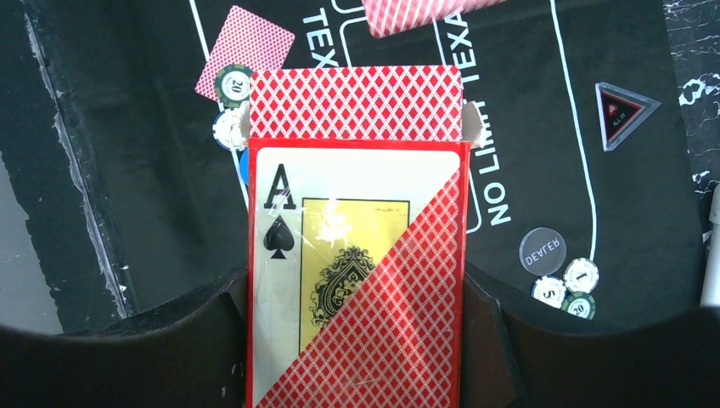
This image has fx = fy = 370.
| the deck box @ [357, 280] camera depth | 0.107 m. |
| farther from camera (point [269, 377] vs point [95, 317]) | Point [95, 317]. |
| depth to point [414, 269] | 0.106 m. |
